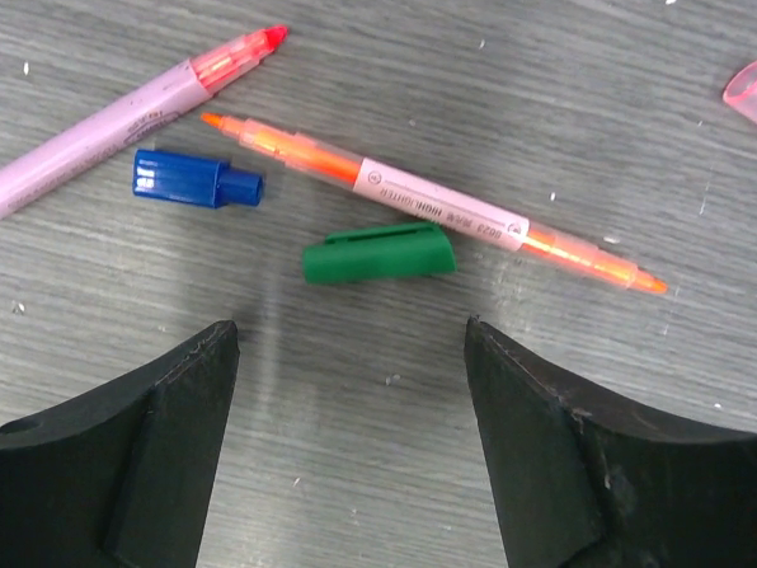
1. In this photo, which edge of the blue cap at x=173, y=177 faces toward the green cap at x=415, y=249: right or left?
right
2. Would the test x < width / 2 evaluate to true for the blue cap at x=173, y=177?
yes
